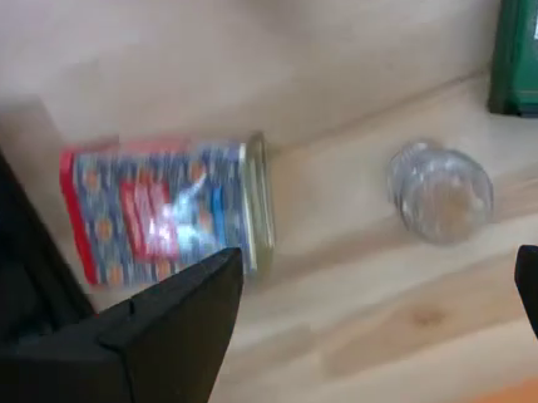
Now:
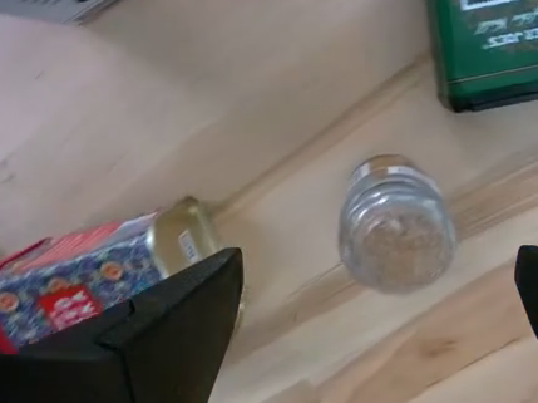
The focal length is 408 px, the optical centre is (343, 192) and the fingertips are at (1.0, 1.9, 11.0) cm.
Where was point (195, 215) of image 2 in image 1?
[258, 153]
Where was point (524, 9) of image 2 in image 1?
out of view
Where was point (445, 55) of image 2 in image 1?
[511, 69]
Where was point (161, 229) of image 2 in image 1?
[243, 150]
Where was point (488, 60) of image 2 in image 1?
out of view
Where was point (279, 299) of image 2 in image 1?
[305, 244]
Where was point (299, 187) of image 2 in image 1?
[351, 151]
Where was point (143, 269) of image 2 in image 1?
[227, 177]
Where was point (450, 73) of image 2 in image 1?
[512, 84]
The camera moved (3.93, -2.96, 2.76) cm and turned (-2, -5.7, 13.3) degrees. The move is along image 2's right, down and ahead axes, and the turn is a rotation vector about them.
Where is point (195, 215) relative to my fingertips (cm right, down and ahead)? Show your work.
In image 1: (258, 153)
Lens distortion: small
Without the rotation = (258, 153) rotated by (2, 5.7, -13.3) degrees = (291, 155)
Parallax in x = 291 − 195 = 96 px
Pixels from centre = 291 − 343 = -52 px
Depth = (focal length × move right − pixels from centre × move ahead) / parallax = (408 × 3.93 − (-52) × 2.76) / 96 = (1603.44 − (-143.52)) / 96 = 1746.96 / 96 = 18.2 cm
Right of the camera = (x − centre x) × depth / focal length = (195 − 343) × 18.2 / 408 = -6.6 cm
Down from the camera = (y − centre y) × depth / focal length = (215 − 192) × 18.2 / 408 = 1.0 cm
Offset = (right, down, depth) − fingertips = (-6.6, 1.0, 18.2) − (1.0, 1.9, 11.0) = (-7.6, -0.9, 7.2) cm
Between the fingers? no
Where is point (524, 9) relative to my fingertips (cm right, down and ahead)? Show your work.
In image 1: out of view, so can't triangulate
Depth ≈ 12.8 cm
Right of the camera = (x − centre x) × depth / focal length = (524 − 343) × 12.8 / 408 = 5.7 cm
Down from the camera = (y − centre y) × depth / focal length = (9 − 192) × 12.8 / 408 = -5.7 cm
Offset = (right, down, depth) − fingertips = (5.7, -5.7, 12.8) − (1.0, 1.9, 11.0) = (4.7, -7.6, 1.8) cm
Between the fingers? no
